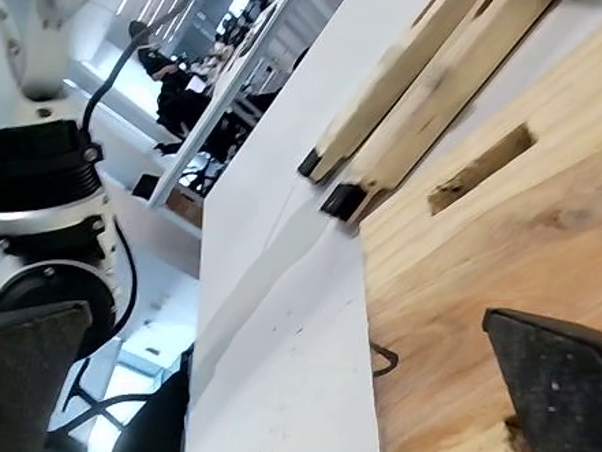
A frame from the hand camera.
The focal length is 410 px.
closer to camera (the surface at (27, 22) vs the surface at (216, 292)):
the surface at (27, 22)
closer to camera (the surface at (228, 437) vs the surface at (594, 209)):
the surface at (594, 209)
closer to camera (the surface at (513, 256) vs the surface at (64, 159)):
the surface at (513, 256)
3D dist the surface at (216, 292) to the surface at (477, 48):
349 mm
